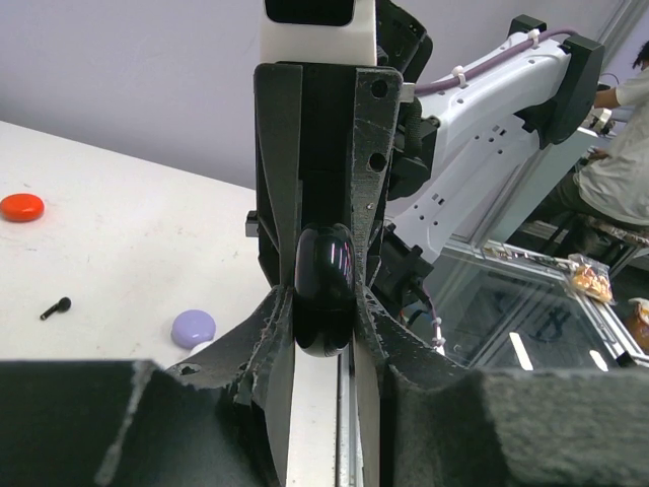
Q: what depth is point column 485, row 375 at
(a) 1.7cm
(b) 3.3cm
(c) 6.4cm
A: b
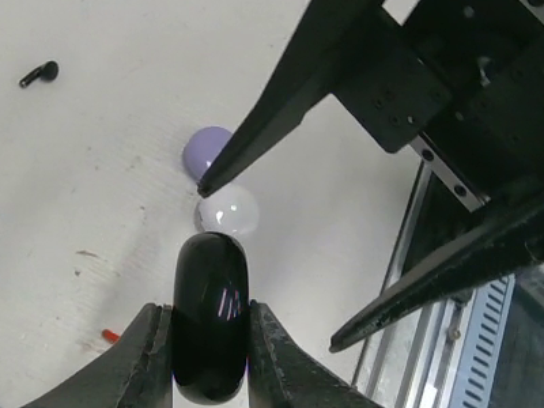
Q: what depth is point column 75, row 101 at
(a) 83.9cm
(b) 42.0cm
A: b
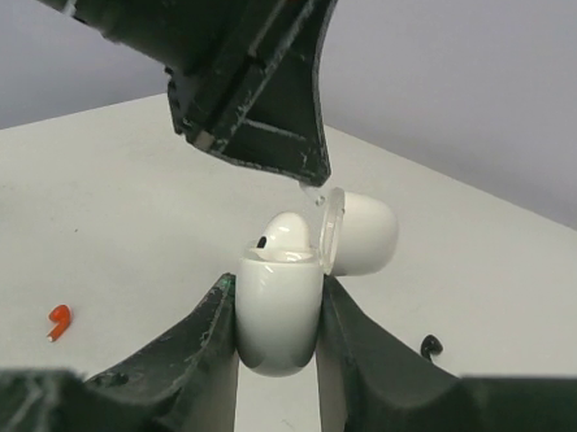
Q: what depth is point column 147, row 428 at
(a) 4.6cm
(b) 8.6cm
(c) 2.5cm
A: a
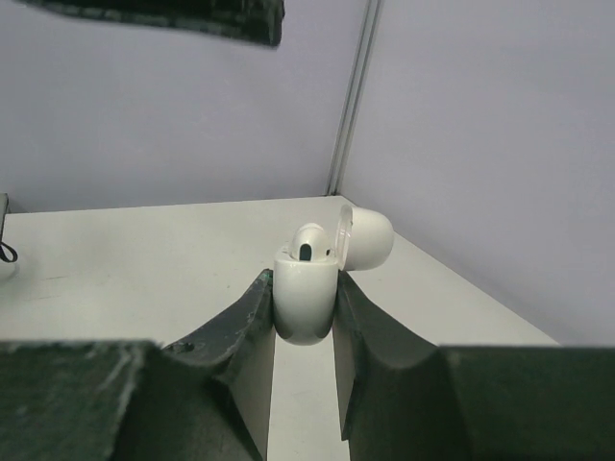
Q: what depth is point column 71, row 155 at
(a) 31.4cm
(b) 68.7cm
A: b
